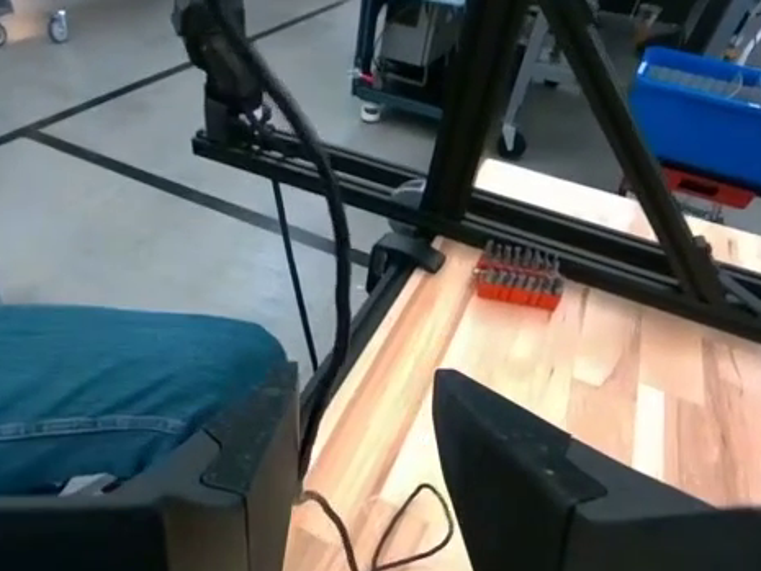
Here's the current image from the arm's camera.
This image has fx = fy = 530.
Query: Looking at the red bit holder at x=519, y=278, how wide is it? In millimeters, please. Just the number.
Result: 69
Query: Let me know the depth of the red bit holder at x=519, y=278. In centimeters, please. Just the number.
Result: 43.0
